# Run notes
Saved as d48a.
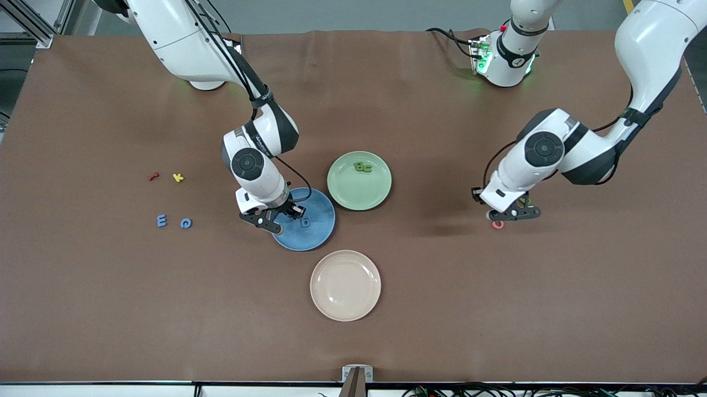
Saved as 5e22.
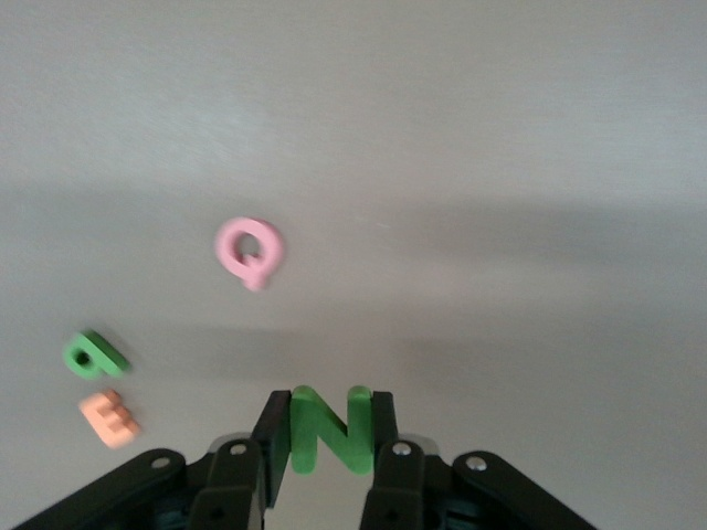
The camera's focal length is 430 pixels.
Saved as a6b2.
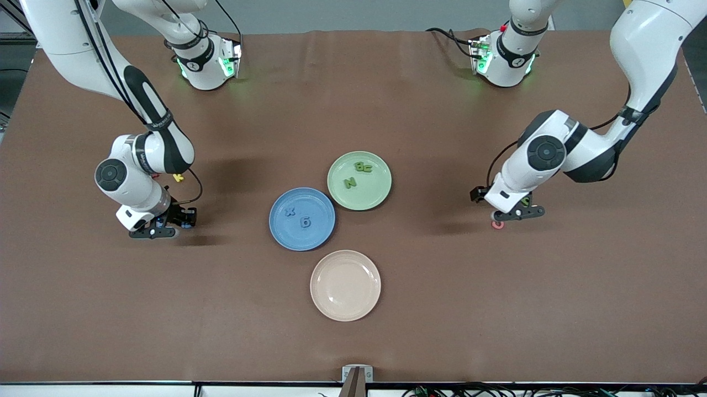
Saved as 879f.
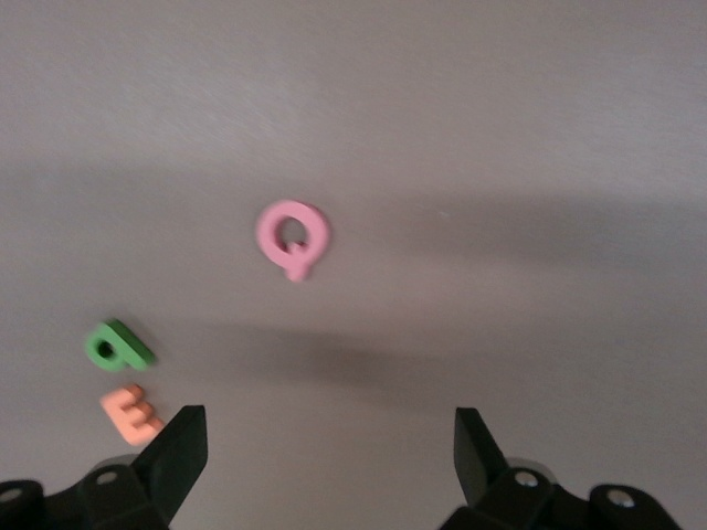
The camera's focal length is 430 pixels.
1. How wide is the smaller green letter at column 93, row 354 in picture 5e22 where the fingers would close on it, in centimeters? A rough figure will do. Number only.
3
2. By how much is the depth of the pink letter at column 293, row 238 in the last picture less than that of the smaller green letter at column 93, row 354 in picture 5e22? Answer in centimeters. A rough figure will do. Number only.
4
